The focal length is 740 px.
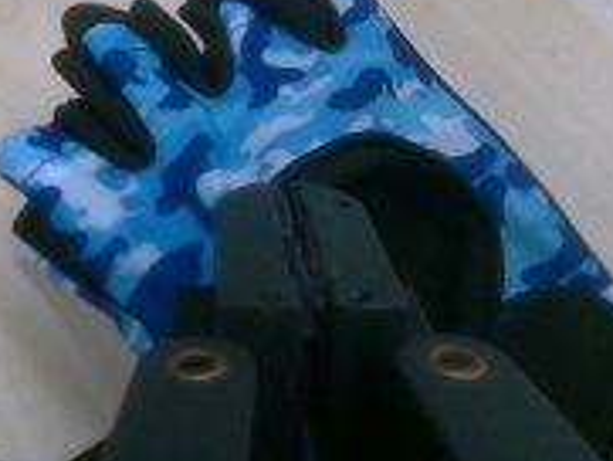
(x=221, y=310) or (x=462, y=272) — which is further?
(x=462, y=272)

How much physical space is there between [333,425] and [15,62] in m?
0.132

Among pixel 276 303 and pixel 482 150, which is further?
pixel 482 150

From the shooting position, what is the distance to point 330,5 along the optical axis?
159mm

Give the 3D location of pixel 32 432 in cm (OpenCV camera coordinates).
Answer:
(-5.2, 3.9, 13.7)

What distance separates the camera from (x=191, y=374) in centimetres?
6.9

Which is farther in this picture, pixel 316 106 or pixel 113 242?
pixel 316 106

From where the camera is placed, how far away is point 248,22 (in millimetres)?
155

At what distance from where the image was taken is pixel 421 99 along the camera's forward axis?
0.517ft

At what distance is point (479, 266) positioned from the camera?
0.130 m

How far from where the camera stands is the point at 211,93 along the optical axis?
14.9 centimetres

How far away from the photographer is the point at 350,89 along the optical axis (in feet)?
0.501

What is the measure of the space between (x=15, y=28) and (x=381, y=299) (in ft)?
0.449

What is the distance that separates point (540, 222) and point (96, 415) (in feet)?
0.299

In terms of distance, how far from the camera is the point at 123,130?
137 millimetres

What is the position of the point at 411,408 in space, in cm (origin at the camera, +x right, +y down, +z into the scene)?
(0.9, 1.6, 6.9)

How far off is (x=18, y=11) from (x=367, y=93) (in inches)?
3.62

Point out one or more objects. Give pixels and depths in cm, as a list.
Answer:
- blue camouflage fingerless glove (265, 127): 14.8 cm
